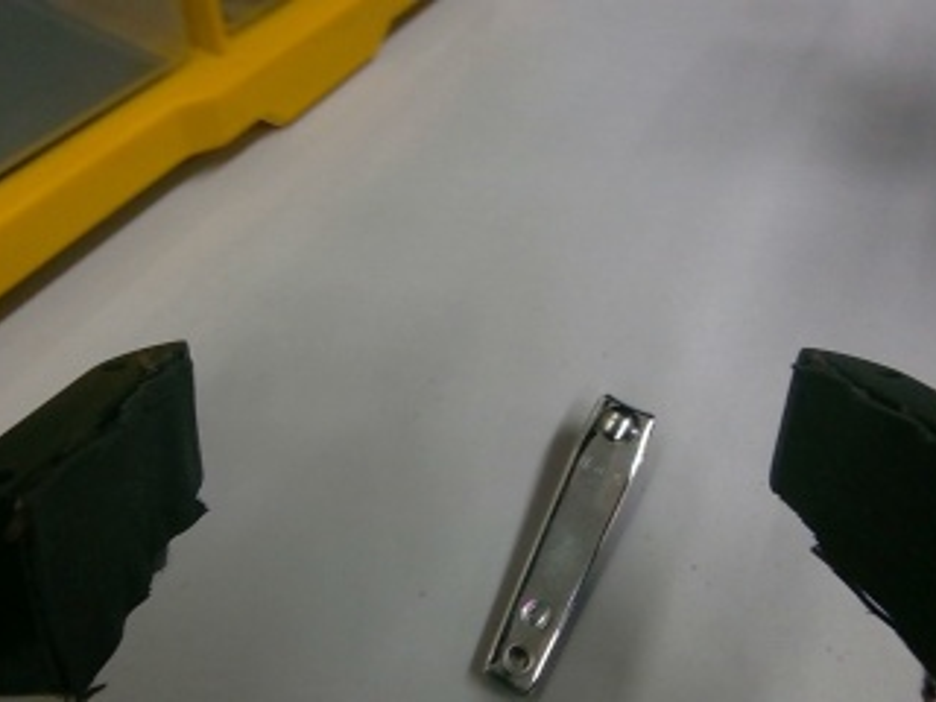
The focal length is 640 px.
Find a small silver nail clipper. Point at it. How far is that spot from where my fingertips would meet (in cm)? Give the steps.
Where the fingertips would meet: pixel (484, 388), depth ≈ 11.2 cm
Small silver nail clipper: pixel (568, 551), depth ≈ 11.1 cm
Forward = object depth − fingertip depth = 11.1 − 11.2 = -0.1 cm
Right of the fingertips ≈ 1.5 cm
Down from the fingertips ≈ 2.9 cm
Total distance = √(forward² + right² + down²) = √((-0.1)² + 1.5² + 2.9²) = 3.3 cm
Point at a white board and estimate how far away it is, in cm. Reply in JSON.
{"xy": [624, 188], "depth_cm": 18.1}
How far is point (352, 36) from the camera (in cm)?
19.4
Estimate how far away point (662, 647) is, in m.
0.110
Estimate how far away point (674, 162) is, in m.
0.190
